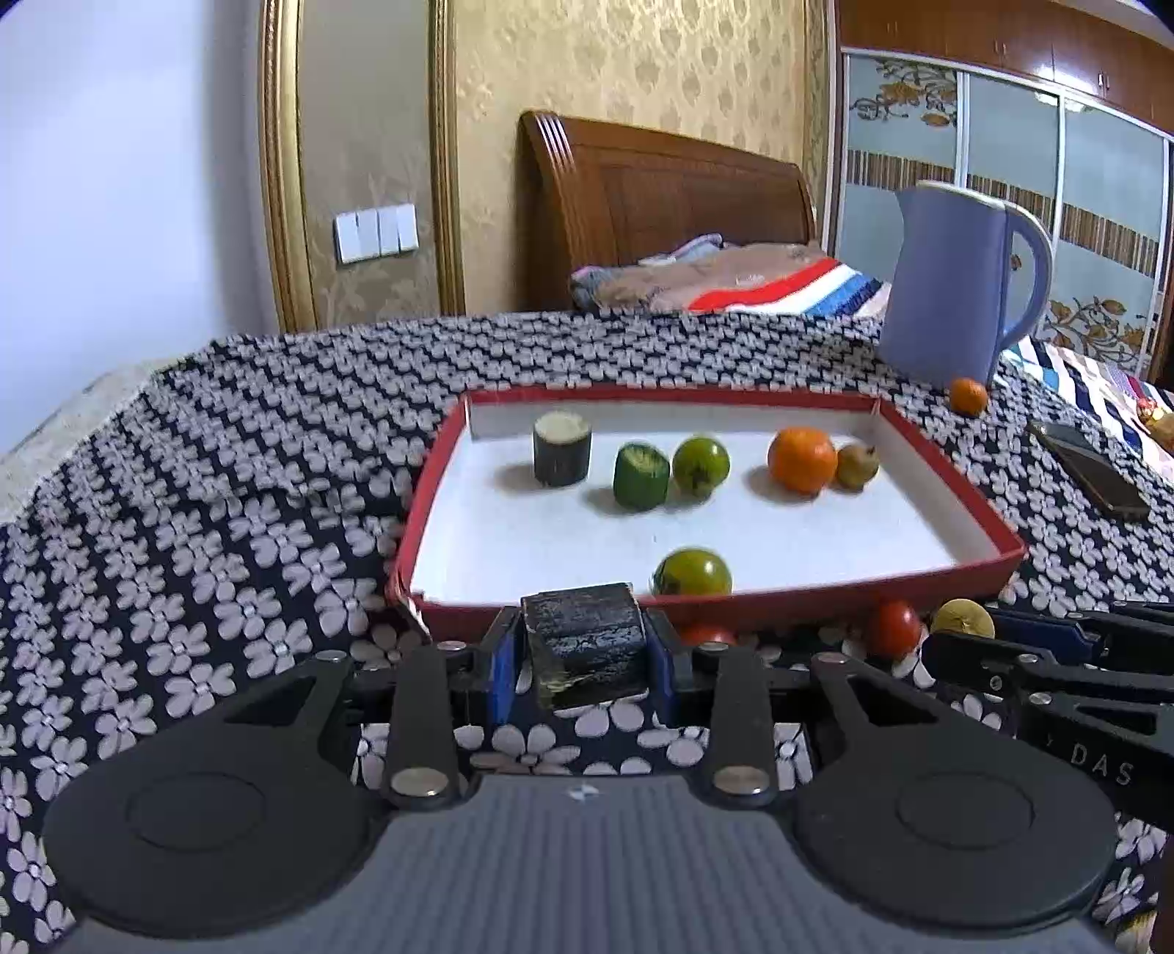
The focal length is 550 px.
Distance of the small brown fruit at (858, 466) relative to the dark block at (585, 643)? Give it in millimeters.
=> 266mm
Does the green chunk measure less than 50mm from side to side? Answer yes or no.
=> yes
Find the true width of the green tomato. Give it in millimeters.
=> 35mm
closer to camera: the dark block or the dark cylinder?
=> the dark block
